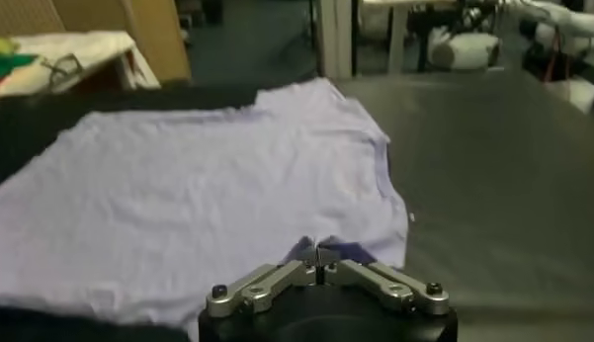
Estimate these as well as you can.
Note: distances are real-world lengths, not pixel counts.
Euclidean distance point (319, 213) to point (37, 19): 252.1 centimetres
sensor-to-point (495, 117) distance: 52.3 centimetres
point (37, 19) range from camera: 202.9 centimetres
